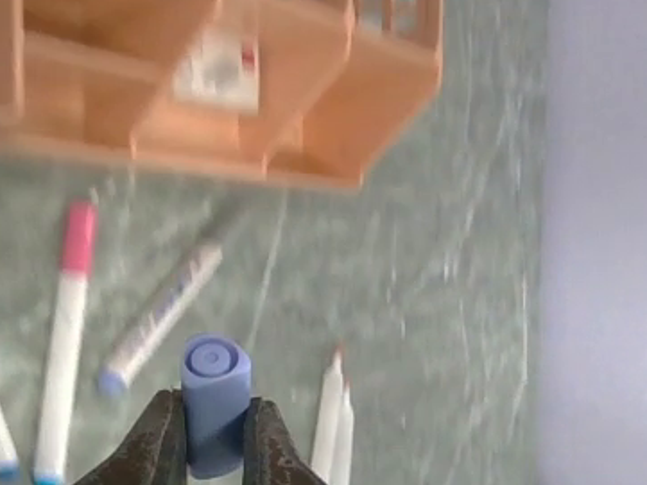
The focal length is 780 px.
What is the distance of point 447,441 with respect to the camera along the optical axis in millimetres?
613

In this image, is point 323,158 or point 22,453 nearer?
point 22,453

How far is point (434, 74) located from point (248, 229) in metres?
0.124

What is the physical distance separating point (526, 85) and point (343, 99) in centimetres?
35.4

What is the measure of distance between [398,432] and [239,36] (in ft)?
1.059

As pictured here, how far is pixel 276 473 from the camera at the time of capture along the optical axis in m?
0.099

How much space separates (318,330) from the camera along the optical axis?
1.554 ft

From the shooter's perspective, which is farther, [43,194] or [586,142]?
[586,142]

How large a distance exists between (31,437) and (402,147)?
334mm

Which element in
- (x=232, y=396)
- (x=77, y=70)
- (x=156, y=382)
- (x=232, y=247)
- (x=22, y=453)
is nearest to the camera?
(x=232, y=396)

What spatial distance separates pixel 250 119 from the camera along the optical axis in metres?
0.366

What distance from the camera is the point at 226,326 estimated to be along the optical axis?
0.406m

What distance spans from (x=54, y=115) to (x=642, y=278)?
627 millimetres

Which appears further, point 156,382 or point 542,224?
point 542,224

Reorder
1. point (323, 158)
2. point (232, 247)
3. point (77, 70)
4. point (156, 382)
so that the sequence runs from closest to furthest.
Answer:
point (77, 70) < point (156, 382) < point (232, 247) < point (323, 158)

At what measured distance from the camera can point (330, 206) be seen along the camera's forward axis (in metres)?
0.484

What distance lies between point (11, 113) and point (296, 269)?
0.265 meters

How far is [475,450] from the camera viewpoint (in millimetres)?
654

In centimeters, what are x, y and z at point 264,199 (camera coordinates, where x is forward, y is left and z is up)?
(43.3, 3.4, 2.3)

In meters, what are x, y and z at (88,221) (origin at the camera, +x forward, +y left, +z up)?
(0.328, 0.101, 0.009)

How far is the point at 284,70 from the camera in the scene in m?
0.351

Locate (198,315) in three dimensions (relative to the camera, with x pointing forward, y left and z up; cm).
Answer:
(39.0, 6.4, -3.8)

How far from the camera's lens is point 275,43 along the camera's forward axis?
34.3 centimetres
